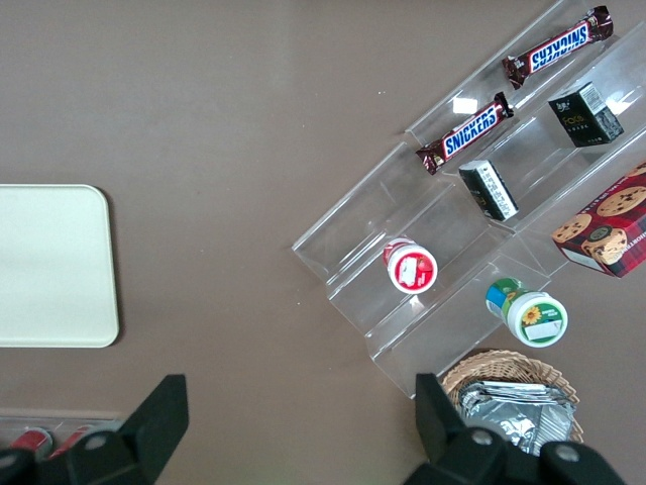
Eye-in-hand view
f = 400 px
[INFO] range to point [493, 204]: 45.0cm
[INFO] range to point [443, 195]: 58.9cm
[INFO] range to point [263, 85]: 56.9cm
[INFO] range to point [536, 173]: 58.4cm
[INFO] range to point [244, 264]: 61.0cm
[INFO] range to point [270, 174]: 58.9cm
